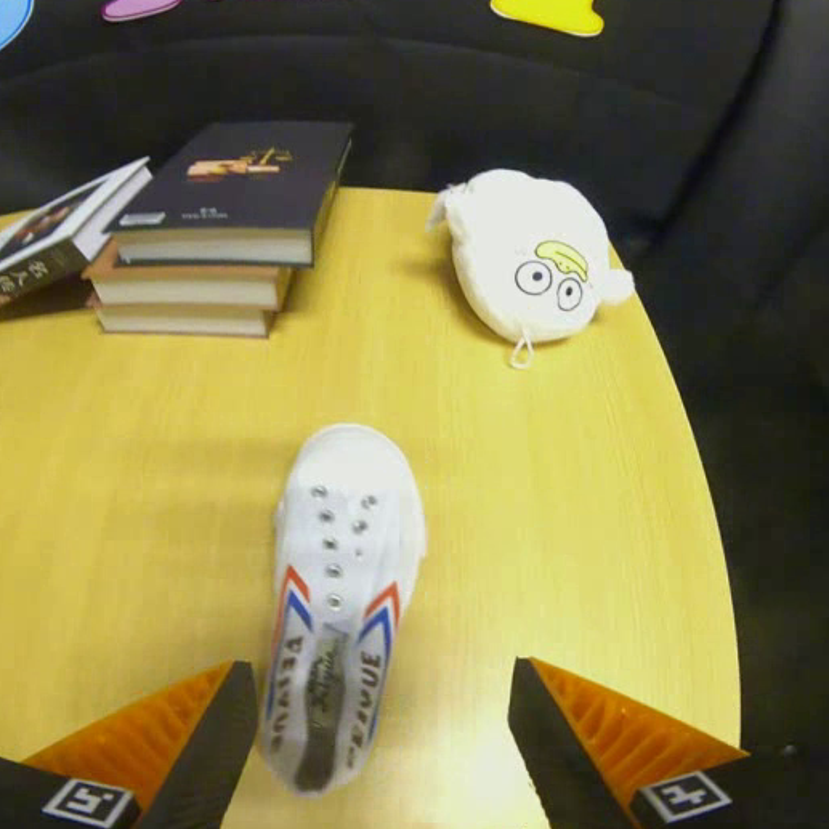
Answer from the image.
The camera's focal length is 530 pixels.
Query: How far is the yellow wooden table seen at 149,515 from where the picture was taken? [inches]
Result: 13.5in
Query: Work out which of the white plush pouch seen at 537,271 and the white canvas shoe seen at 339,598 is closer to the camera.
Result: the white canvas shoe
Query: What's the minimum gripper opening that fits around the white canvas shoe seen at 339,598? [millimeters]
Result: 66mm
